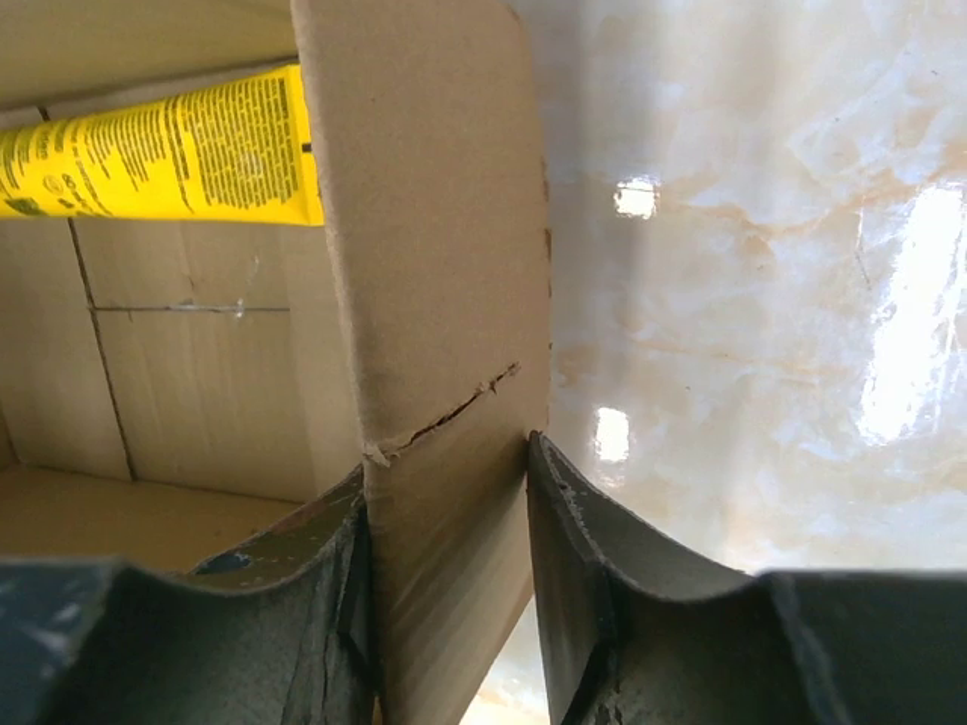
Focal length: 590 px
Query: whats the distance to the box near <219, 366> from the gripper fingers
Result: About 124 mm
